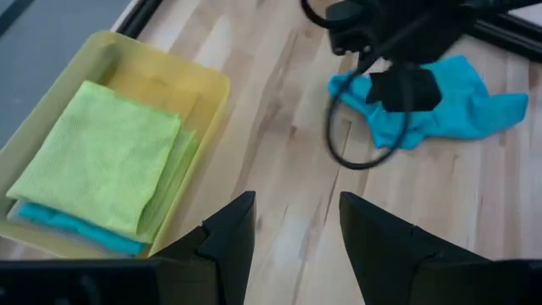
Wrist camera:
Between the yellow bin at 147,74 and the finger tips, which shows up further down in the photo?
the finger tips
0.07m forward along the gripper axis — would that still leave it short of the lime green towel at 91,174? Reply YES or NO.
YES
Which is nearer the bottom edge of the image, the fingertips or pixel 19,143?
the fingertips
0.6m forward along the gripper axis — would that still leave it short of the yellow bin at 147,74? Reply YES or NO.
NO
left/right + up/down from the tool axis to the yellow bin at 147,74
0.195m left, 0.030m up
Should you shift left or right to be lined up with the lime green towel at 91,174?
left
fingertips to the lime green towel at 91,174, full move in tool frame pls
0.211m left, 0.067m down, 0.177m forward
